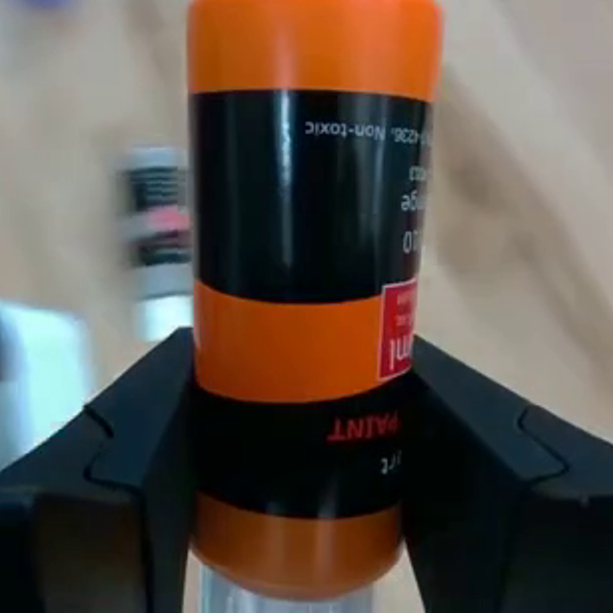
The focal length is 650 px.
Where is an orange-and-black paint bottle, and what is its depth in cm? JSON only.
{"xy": [314, 44], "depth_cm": 7.3}
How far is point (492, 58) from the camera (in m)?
0.32
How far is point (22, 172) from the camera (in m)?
0.39
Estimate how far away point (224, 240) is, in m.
0.08
